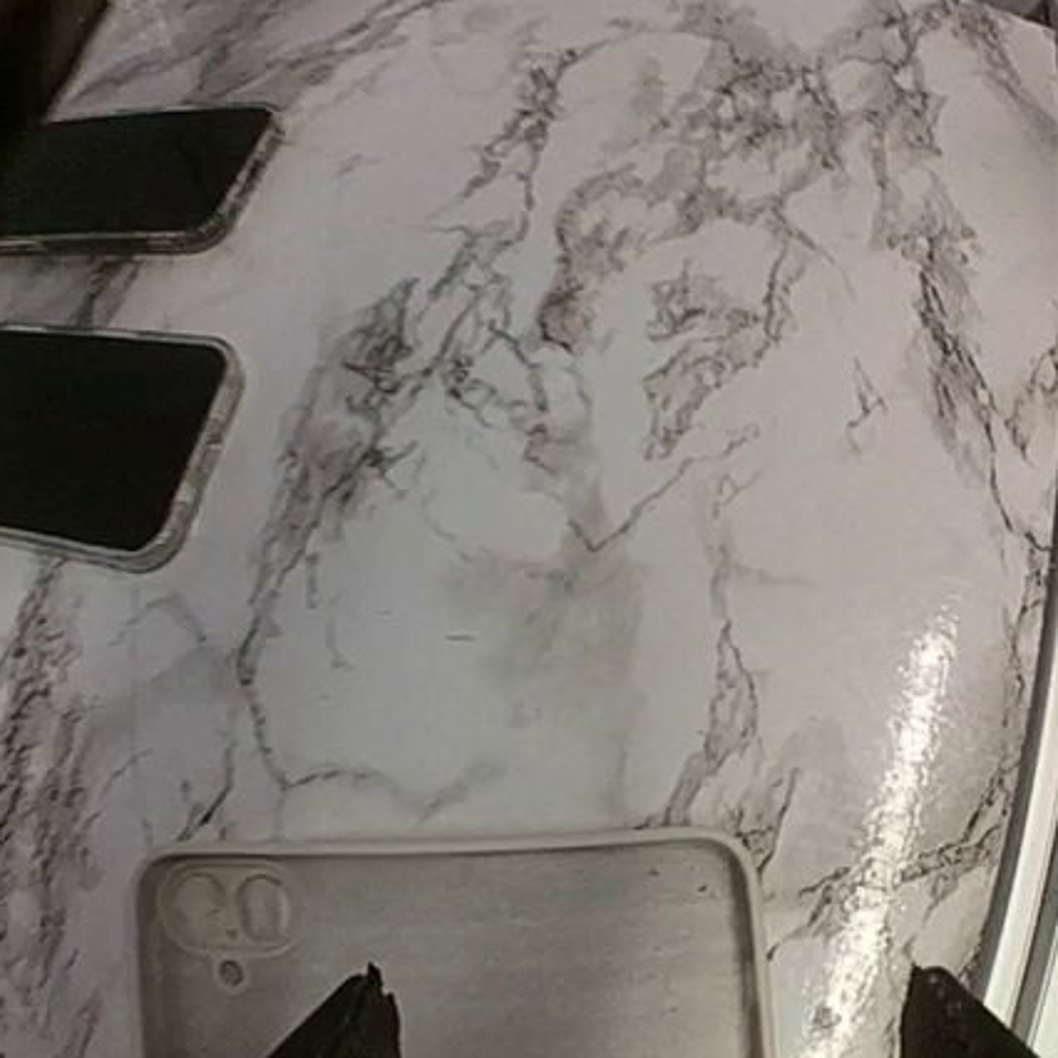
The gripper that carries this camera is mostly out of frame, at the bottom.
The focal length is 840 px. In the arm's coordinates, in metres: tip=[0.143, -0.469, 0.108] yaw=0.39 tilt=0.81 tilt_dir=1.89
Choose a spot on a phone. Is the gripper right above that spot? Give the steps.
Phone: pixel (45, 438)
Spot straight below the gripper: (619, 967)
Gap right in the picture ≈ -0.178 m
Gap up in the picture ≈ 0.138 m
Picture right, in the arm's axes = (cos(yaw), sin(yaw)) = (cos(0.39), sin(0.39)) = (0.925, 0.380)
Picture up, in the arm's axes = (-sin(yaw), cos(yaw)) = (-0.380, 0.925)
Move = gap right × picture right + gap up × picture up = -0.178 × (0.925, 0.380) + 0.138 × (-0.380, 0.925) = (-0.217, 0.060) m
Target = tip + move = (0.143, -0.469) + (-0.217, 0.060) = (-0.074, -0.409) m
Distance to move = √((-0.217)² + 0.060²) = 0.225 m
Lined up (within 0.02 m)? 0.225 ≥ 0.02, so no
